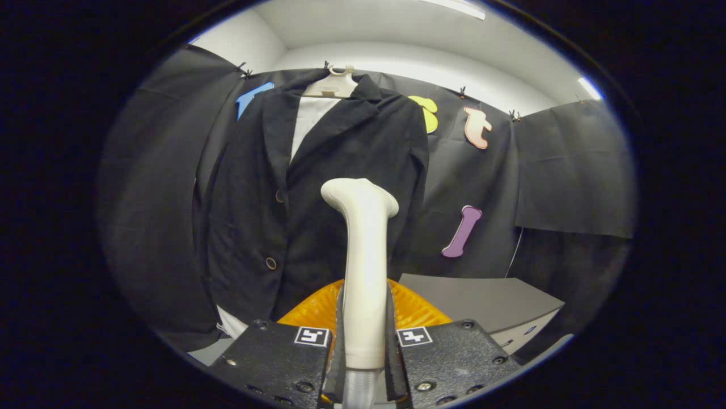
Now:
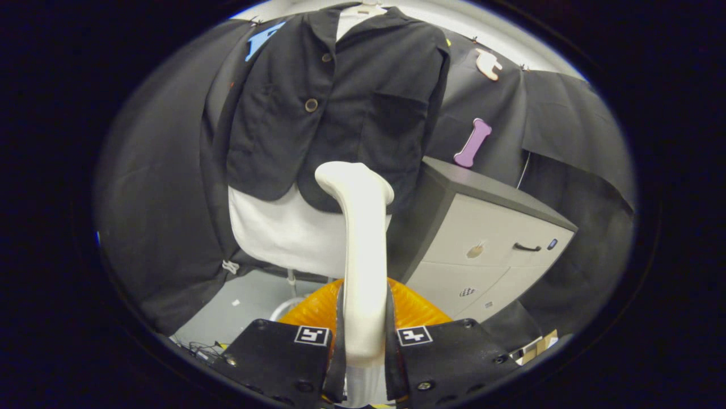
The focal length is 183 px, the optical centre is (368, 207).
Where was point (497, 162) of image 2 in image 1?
[488, 245]
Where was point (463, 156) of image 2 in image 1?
[451, 249]
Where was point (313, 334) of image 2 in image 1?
on the gripper
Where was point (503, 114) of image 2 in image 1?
[494, 190]
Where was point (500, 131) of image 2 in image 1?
[491, 211]
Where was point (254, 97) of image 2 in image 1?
[216, 234]
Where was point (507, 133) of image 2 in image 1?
[499, 211]
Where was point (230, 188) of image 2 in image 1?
[214, 307]
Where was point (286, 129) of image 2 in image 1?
[249, 283]
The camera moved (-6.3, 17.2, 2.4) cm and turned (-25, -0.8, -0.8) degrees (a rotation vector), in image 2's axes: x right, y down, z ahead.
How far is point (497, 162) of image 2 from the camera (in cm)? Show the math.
In image 1: (488, 245)
Lens distortion: too large to triangulate
Depth by eye ≈ 80.8 cm
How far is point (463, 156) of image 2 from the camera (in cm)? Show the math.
In image 1: (451, 249)
Lens distortion: too large to triangulate
Depth by eye ≈ 81.9 cm
